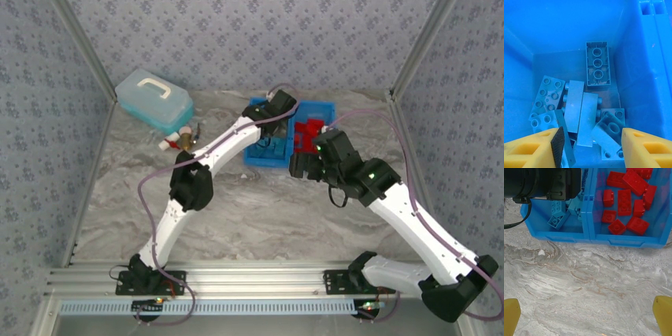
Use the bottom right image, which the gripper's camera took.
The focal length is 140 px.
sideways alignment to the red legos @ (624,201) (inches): right by 4
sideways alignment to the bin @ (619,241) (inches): right by 3
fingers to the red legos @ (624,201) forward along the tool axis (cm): 30
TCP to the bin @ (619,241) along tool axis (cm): 21
